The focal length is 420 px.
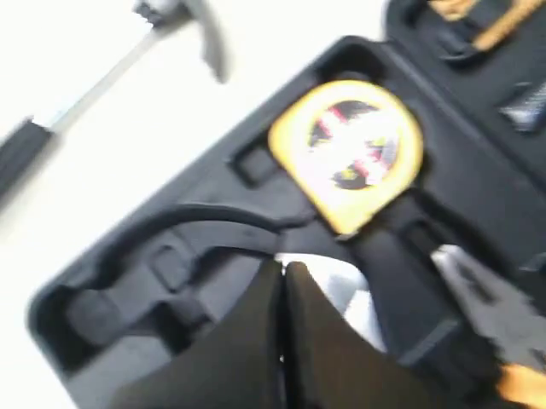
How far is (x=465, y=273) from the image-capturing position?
0.18 metres

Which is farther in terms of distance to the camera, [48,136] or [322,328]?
[48,136]

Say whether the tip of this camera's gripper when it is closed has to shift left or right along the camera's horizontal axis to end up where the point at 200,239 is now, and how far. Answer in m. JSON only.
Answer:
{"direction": "left", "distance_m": 0.035}

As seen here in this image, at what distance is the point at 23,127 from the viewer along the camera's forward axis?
0.23 metres

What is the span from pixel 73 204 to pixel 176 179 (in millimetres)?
77

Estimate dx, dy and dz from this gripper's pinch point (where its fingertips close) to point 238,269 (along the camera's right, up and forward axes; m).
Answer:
(-0.017, -0.004, 0.070)

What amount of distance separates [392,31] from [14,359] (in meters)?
0.25

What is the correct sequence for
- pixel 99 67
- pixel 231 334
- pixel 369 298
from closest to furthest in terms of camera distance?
pixel 231 334 → pixel 369 298 → pixel 99 67

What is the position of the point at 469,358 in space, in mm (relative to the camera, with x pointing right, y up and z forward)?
(79, -69, 171)

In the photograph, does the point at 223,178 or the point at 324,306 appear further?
the point at 223,178

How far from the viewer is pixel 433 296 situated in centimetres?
17.5

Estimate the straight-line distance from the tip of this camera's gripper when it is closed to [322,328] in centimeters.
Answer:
4.1

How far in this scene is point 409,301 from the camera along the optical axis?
175mm

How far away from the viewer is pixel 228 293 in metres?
0.19

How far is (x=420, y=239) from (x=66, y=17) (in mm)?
232

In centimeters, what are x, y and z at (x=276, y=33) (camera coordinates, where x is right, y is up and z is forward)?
(0.3, 8.5, 23.4)

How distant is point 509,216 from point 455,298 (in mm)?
41

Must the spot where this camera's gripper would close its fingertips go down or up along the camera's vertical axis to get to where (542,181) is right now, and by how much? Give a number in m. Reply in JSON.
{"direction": "up", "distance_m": 0.035}

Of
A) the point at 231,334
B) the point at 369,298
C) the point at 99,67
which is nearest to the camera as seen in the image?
the point at 231,334

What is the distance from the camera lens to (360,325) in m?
0.17

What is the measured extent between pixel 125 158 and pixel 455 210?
0.555 ft

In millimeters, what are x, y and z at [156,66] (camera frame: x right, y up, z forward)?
(-65, 67, 239)

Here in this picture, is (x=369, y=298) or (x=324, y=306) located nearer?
(x=324, y=306)

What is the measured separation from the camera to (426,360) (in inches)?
6.74

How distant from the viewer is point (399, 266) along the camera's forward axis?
0.583ft

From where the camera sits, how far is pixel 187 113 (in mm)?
233

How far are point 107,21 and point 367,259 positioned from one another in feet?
0.65
